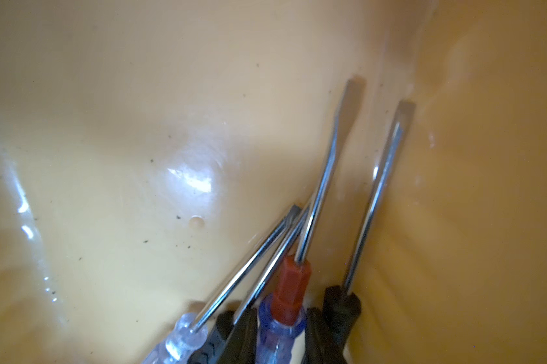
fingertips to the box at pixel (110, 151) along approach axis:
0.019 m
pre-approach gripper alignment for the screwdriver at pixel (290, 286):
0.007 m to the right, 0.015 m up
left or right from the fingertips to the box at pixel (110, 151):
left
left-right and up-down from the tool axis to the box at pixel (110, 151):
0.063 m to the left, 0.064 m up
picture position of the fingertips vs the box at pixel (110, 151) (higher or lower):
lower
